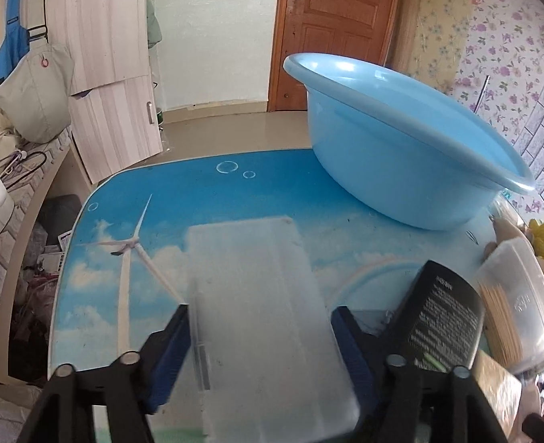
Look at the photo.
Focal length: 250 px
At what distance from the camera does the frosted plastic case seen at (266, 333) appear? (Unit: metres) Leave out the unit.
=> 0.119
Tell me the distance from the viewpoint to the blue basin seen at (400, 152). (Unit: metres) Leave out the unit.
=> 0.127
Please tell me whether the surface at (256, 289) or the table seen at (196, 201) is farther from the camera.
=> table seen at (196, 201)
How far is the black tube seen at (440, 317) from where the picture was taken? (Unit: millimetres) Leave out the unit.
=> 105
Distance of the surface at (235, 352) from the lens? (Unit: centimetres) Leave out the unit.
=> 11.0
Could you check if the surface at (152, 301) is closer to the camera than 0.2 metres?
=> yep
